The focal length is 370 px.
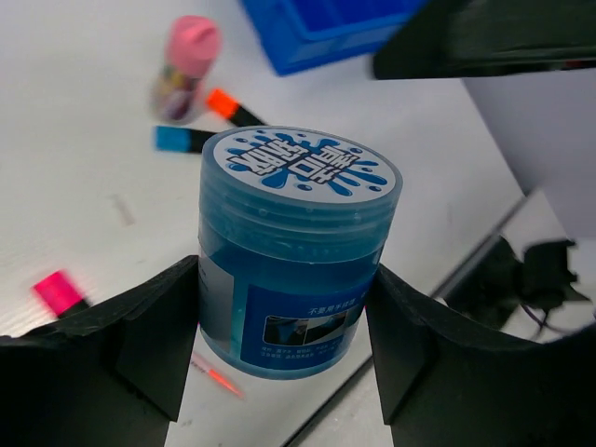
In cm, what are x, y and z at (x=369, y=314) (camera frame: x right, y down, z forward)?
(2.6, 3.2, 13.3)

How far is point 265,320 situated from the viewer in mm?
110

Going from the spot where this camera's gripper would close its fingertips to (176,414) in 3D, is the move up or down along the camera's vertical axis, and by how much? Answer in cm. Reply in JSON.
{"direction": "down", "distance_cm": 4.3}

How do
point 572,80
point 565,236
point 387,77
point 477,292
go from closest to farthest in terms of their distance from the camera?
point 387,77
point 477,292
point 572,80
point 565,236

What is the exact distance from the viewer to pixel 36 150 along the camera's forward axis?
33.8cm

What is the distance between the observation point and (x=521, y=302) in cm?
53.2

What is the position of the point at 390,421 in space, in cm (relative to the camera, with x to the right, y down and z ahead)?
(2.6, 5.5, 10.3)

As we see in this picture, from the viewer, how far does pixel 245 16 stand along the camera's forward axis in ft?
1.611

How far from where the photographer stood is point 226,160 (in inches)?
4.16

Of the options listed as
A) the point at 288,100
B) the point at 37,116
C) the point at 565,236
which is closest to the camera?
the point at 37,116

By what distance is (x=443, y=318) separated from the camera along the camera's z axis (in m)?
0.086

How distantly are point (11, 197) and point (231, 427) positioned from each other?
0.974 ft

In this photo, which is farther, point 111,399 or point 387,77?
point 387,77

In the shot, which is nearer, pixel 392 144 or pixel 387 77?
pixel 387 77

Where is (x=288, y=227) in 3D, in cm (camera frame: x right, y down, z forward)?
(-0.3, 0.0, 9.4)

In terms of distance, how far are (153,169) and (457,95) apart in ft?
1.903

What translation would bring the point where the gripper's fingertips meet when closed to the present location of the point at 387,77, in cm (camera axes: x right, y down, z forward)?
(5.3, -9.5, 4.2)

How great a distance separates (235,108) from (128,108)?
116 mm

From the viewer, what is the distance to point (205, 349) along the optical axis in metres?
0.370

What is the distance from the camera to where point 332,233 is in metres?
0.096

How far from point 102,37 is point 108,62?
0.030m

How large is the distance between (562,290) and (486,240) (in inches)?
7.04

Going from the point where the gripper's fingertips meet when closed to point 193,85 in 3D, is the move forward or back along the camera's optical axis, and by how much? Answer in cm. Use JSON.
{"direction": "forward", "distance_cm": 19.4}

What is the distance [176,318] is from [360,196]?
0.223ft

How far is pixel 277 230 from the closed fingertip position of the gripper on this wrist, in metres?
0.057

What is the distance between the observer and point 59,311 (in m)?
0.306

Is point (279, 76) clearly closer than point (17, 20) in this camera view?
No
